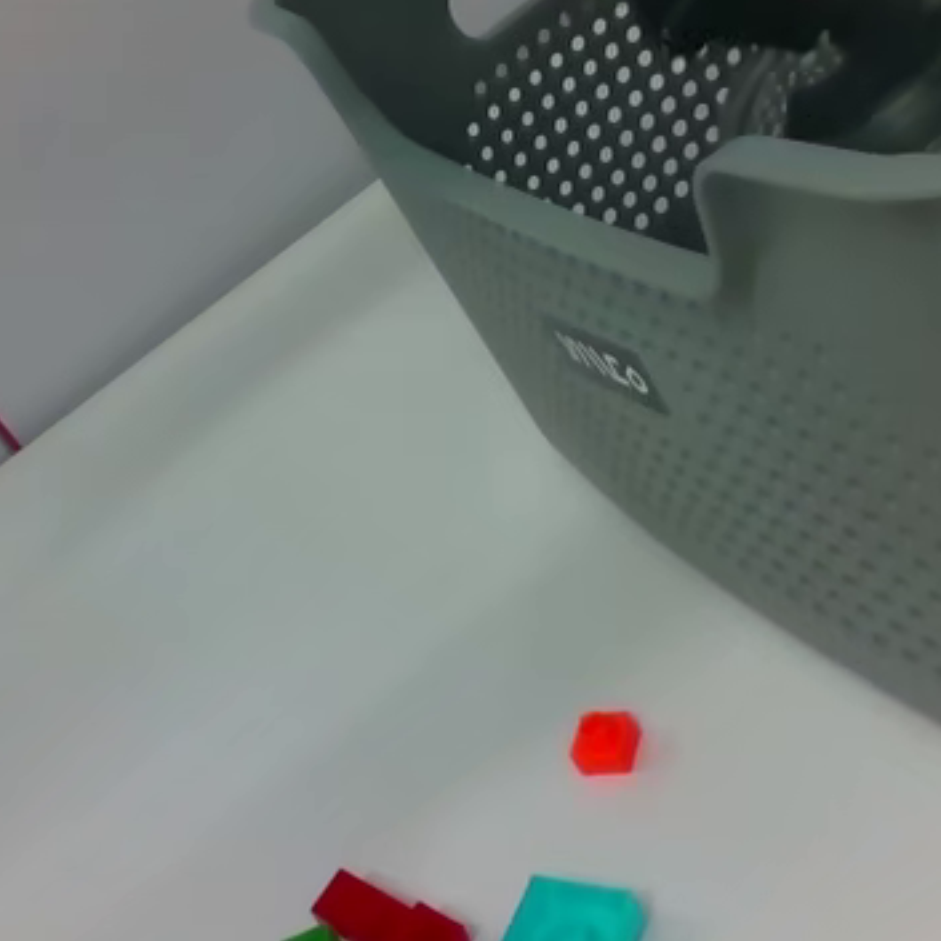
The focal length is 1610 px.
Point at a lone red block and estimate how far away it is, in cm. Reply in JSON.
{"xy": [603, 745], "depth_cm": 46.1}
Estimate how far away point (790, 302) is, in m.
0.305
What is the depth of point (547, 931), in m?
0.422
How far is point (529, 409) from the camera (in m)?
0.567
